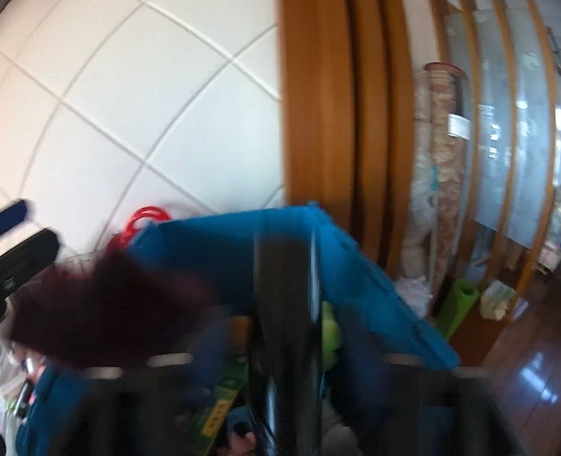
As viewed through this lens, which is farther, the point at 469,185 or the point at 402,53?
the point at 469,185

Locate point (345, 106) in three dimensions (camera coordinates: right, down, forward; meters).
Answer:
(0.186, -0.359, 0.641)

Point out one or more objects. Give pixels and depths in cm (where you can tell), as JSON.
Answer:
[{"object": "black wrapped roll", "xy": [288, 325], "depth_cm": 8.4}, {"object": "green box", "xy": [220, 405]}, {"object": "green ball", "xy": [330, 333]}, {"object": "crate", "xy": [371, 293], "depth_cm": 27.9}]

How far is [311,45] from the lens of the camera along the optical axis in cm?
58.1

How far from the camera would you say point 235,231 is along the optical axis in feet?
1.847

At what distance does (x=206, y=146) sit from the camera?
27.76 inches

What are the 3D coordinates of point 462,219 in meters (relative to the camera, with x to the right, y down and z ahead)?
(0.878, -0.060, 0.954)

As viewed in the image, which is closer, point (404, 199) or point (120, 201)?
point (120, 201)

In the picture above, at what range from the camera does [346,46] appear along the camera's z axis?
0.570 meters

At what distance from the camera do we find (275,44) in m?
0.644

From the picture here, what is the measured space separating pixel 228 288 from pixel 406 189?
2.297ft

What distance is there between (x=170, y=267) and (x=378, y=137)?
712 millimetres

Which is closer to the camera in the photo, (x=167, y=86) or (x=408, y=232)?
(x=167, y=86)

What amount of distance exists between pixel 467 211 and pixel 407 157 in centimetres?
53.0

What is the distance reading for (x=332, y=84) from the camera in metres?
0.608

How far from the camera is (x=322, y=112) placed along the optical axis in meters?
0.661

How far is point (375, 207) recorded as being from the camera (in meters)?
0.796

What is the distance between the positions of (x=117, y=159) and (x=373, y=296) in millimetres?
770
